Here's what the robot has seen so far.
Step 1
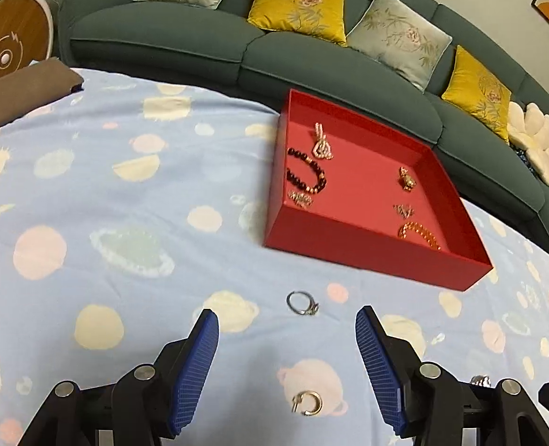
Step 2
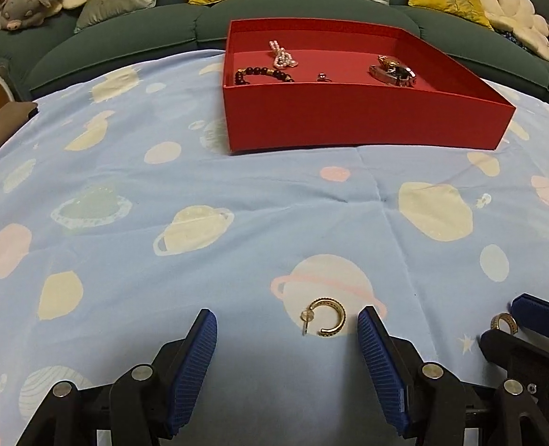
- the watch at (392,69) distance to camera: 303 millimetres
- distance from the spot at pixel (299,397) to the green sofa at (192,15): 1011 millimetres
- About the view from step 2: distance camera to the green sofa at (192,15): 736 millimetres
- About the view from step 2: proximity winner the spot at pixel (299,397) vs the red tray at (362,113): The spot at pixel (299,397)
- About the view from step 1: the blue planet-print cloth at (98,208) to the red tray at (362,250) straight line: 223 millimetres
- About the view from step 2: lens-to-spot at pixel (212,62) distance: 328 millimetres
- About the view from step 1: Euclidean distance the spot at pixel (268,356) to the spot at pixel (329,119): 329 millimetres
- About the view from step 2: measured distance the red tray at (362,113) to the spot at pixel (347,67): 175 millimetres
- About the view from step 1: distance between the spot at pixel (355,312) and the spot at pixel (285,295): 60 millimetres
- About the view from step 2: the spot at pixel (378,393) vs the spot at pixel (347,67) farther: The spot at pixel (347,67)
